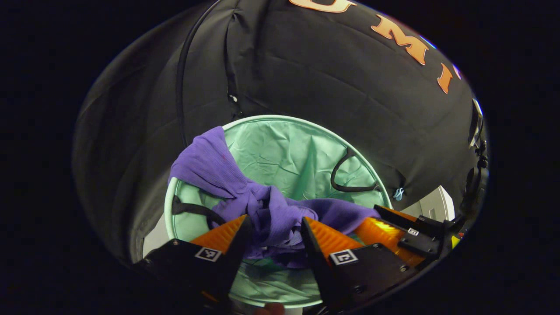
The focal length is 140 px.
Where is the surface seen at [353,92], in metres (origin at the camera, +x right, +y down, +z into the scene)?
(0.326, -0.338, 0.490)

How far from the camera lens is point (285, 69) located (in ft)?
1.602

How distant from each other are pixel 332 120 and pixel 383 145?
14.65 inches

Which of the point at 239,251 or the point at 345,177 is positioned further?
the point at 345,177

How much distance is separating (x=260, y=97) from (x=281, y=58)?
248mm

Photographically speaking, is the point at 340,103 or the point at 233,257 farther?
the point at 340,103

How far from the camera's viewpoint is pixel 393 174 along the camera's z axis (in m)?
0.801

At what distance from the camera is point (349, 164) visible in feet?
0.745

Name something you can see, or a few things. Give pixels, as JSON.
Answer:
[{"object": "purple garment", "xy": [262, 205]}, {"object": "mint-green laundry hamper", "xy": [280, 131]}]

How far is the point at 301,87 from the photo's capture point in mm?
541

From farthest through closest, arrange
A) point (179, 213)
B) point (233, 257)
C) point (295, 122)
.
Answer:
point (295, 122)
point (179, 213)
point (233, 257)

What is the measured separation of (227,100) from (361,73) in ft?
2.169

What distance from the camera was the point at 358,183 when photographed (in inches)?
8.79

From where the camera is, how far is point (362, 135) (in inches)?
25.22

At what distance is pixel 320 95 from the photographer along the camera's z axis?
21.49 inches

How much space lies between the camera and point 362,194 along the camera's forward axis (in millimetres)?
213

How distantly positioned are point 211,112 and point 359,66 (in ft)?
2.352

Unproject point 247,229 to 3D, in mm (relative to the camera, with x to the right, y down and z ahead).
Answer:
(-31, 75, 117)
